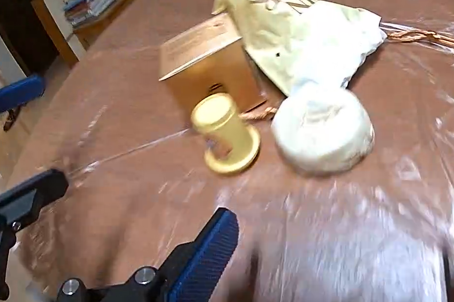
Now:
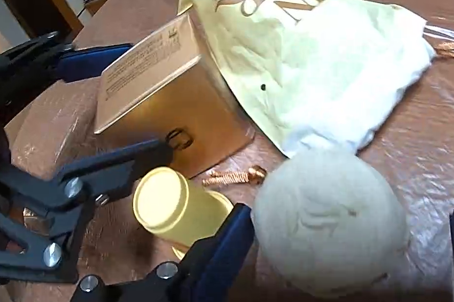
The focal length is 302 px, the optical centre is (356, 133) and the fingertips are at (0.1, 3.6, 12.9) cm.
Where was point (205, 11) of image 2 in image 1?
[240, 8]
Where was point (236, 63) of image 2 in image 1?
[259, 41]
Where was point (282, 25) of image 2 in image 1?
[291, 16]
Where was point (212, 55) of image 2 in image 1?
[243, 37]
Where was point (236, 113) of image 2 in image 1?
[256, 77]
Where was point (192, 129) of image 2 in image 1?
[227, 85]
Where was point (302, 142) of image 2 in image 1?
[302, 87]
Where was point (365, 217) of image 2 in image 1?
[346, 113]
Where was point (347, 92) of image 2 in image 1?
[330, 55]
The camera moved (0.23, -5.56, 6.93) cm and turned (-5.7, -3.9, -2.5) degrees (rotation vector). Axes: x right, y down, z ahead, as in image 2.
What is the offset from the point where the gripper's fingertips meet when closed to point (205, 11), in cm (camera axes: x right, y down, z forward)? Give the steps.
Match in image 1: (240, 8)
Lens distortion: significant, but it mostly cancels in the depth
With the camera's turn undone = (240, 8) rotated by (5.7, 3.9, 2.5) degrees = (264, -30)
Disparity in x = 264 - 205 = 59 px
Pixels from centre = 264 - 356 = -92 px
Depth = (focal length · move right - pixels from centre · move ahead) / disparity = (302 · 0.23 - (-92) · 6.93) / 59 = (69.46 - (-637.56)) / 59 = 707.02 / 59 = 12.0 cm
Right of the camera ≈ -7.0 cm
Down from the camera ≈ -5.7 cm
Offset = (right, down, depth) - fingertips = (-7.0, -5.7, 12.0) - (0.1, 3.6, 12.9) = (-7.1, -9.3, -0.9) cm
Would the fingertips close on that exact spot? no
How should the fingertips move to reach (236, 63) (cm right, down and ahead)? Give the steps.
Match in image 1: (259, 41)
Lens distortion: too large to triangulate
Estimated depth ≈ 12.7 cm
Right of the camera ≈ -5.4 cm
Down from the camera ≈ -3.2 cm
Offset = (right, down, depth) - fingertips = (-5.4, -3.2, 12.7) - (0.1, 3.6, 12.9) = (-5.5, -6.8, -0.2) cm
Would the fingertips close on that exact spot? no
